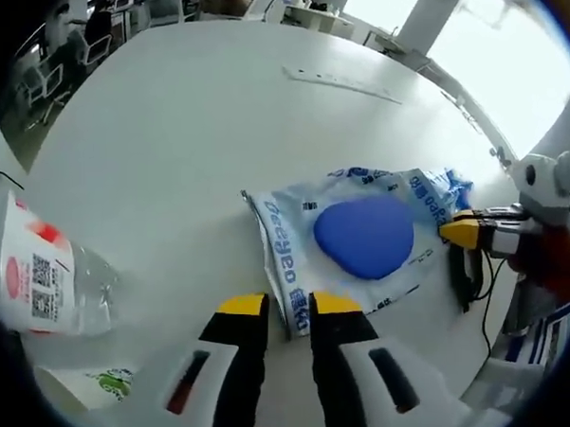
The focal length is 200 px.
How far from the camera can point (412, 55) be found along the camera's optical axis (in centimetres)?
95.1

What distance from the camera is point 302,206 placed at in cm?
15.1

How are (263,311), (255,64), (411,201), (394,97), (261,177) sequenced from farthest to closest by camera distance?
1. (394,97)
2. (255,64)
3. (411,201)
4. (261,177)
5. (263,311)

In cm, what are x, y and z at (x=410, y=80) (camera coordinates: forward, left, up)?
(57.0, -51.9, 54.8)

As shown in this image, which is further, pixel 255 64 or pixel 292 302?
pixel 255 64

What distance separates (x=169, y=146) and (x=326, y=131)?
17.6 cm

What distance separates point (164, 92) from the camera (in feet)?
0.646

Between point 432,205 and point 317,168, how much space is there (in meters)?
0.138

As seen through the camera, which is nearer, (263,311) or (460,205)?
(263,311)

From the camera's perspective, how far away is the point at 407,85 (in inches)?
19.46

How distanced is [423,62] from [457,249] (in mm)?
1473

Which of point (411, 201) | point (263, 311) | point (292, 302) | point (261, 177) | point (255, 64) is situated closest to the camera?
point (263, 311)

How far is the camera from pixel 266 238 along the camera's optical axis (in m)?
0.120

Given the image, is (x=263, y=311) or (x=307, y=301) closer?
(x=263, y=311)

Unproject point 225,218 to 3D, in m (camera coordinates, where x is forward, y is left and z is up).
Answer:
(0.145, 0.045, -0.004)

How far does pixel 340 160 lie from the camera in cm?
20.3

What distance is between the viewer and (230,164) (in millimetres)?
168

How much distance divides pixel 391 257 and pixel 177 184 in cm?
19.0

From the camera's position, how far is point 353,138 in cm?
22.9

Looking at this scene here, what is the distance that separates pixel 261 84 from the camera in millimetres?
242

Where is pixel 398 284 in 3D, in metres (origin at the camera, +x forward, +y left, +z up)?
(0.143, -0.096, -0.061)

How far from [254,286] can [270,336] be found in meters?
0.037

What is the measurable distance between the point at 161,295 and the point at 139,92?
27.3 cm
